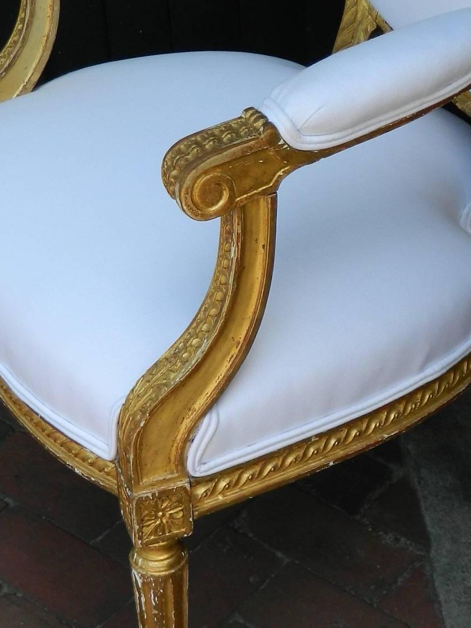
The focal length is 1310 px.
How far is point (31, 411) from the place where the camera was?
144cm

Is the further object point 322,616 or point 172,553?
point 322,616

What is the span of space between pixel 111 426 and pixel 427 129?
1.96 feet

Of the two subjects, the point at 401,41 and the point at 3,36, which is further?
the point at 3,36

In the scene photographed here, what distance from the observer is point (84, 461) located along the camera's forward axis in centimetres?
137

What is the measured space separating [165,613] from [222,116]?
0.59 meters

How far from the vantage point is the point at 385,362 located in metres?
1.36

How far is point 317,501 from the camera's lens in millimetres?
1876

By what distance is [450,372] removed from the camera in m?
1.45

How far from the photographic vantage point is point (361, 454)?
1890 mm

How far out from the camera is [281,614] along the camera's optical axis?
5.64 feet

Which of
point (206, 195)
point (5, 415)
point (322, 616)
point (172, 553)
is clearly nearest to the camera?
point (206, 195)

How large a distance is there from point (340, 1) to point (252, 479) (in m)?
1.46

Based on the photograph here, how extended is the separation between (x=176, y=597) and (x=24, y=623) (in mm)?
398

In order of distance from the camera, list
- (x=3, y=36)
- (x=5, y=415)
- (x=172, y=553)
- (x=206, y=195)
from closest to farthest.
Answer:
1. (x=206, y=195)
2. (x=172, y=553)
3. (x=5, y=415)
4. (x=3, y=36)

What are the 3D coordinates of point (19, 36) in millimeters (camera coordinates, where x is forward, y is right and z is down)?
(1764, -292, -376)

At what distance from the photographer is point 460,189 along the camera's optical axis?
1.54 metres

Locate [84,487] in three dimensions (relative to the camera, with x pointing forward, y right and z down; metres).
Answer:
(1.91, -0.21, 0.25)

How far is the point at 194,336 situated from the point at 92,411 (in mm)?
142

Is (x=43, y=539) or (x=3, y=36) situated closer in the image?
(x=43, y=539)

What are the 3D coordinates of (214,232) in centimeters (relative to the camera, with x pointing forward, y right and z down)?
(139, -2, -9)

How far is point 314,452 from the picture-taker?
1377mm

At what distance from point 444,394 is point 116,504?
0.61 meters
